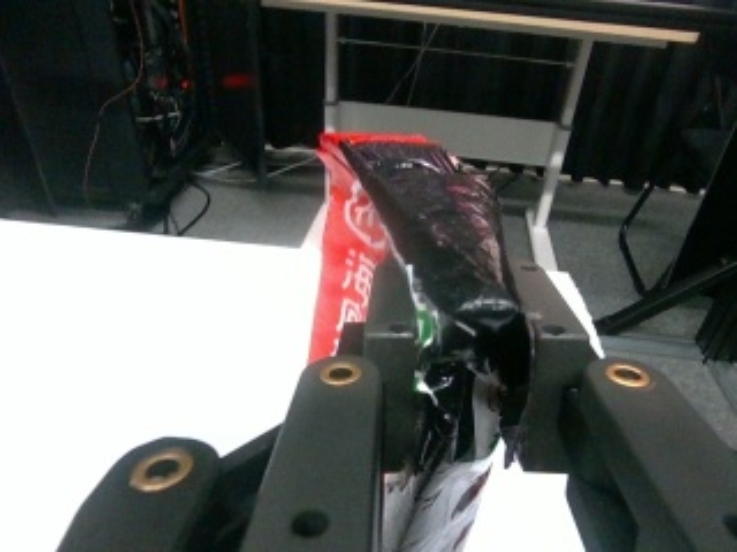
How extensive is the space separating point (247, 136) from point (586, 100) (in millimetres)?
1354

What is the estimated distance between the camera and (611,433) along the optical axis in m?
0.062

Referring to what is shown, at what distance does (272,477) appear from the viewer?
0.182 ft

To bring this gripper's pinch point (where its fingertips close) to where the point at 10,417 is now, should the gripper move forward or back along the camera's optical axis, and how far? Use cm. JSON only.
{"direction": "forward", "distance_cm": 19.2}

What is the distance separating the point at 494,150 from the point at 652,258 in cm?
66.3

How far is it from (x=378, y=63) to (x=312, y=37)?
333 millimetres

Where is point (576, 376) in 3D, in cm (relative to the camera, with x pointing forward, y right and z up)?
(7.7, 3.3, -1.6)

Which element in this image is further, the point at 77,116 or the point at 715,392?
the point at 77,116

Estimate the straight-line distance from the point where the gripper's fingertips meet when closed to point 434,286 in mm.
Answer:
25

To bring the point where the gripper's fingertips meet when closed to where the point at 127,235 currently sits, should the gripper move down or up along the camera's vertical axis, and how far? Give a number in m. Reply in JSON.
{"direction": "up", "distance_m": 0.045}

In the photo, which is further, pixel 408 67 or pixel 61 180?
pixel 408 67

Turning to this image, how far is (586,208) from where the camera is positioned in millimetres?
1954

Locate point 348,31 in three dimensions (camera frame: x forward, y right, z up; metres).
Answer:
(1.649, -0.061, 0.807)

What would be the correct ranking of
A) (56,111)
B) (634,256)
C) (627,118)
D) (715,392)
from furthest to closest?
(627,118) → (634,256) → (56,111) → (715,392)

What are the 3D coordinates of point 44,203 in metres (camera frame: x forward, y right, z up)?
(1.458, -0.902, 0.203)

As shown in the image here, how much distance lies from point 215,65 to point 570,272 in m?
1.530

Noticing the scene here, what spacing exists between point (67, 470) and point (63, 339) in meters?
0.113

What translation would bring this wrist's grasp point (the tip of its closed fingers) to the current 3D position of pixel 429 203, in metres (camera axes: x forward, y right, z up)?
(0.008, -0.002, 0.026)

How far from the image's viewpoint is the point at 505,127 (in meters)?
1.609

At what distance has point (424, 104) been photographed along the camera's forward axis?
70.52 inches

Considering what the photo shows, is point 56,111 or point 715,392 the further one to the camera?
point 56,111

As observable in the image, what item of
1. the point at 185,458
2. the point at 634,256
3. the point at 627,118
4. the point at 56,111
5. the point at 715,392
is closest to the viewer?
the point at 185,458

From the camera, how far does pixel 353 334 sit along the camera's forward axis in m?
0.091

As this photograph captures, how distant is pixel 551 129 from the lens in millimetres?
1583

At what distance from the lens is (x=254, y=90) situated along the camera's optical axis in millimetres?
1577

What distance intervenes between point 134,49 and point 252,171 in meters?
0.615

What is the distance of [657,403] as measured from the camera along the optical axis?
0.212 ft
